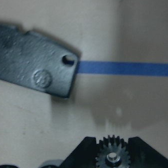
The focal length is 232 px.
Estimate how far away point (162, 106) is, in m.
0.178
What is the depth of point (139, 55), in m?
0.174
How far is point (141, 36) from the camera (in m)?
0.171
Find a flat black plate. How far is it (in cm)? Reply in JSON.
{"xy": [17, 60], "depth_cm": 16.8}
